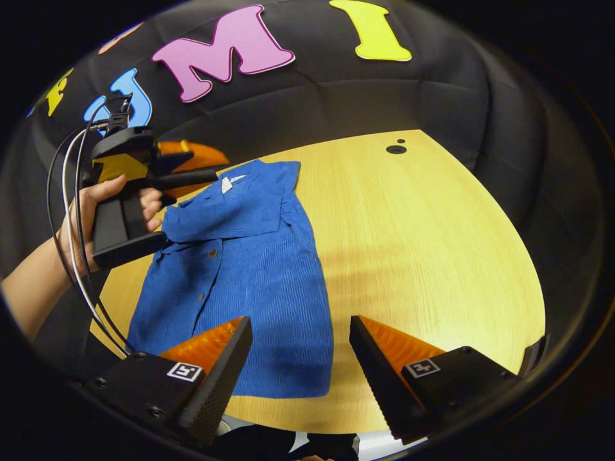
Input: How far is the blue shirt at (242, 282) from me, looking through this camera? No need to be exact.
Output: about 29 centimetres
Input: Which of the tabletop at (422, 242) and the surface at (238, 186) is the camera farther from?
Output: the surface at (238, 186)
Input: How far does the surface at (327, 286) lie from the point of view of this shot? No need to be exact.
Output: about 26 centimetres
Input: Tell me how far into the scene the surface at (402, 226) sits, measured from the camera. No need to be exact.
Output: about 30 centimetres
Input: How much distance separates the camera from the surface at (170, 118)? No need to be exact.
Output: about 45 centimetres
